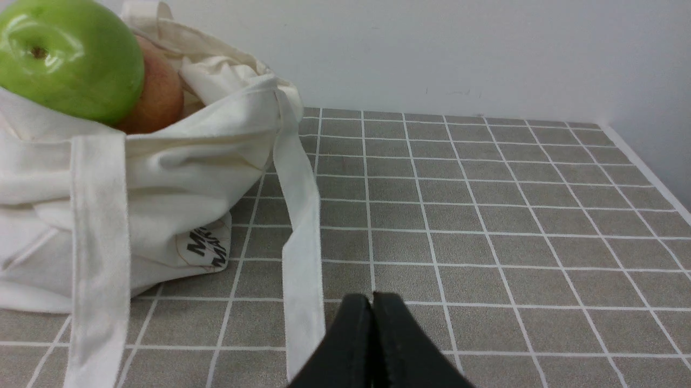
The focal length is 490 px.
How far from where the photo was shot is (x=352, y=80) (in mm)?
526

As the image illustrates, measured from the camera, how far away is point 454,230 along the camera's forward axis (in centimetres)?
37.2

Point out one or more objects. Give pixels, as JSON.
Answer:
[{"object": "pink-red apple", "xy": [158, 94]}]

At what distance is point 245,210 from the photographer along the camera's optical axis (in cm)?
37.1

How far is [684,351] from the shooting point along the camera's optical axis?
11.71 inches

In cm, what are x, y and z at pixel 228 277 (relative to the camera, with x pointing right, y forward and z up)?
(-7.5, 31.3, -5.0)

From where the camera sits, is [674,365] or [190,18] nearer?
[674,365]

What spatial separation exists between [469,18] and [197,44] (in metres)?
0.27

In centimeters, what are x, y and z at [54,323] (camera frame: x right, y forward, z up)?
(-16.6, 28.0, -7.1)

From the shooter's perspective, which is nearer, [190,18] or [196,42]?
[196,42]

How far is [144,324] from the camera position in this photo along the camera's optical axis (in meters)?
0.28

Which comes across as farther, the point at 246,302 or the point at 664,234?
the point at 664,234

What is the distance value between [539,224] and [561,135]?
0.18 metres

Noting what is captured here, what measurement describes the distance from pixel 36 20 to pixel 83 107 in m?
0.05

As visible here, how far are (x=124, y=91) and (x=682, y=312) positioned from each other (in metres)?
0.38

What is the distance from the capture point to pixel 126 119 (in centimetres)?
30.3

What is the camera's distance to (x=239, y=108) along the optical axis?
277mm

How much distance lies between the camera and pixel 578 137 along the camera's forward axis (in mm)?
524
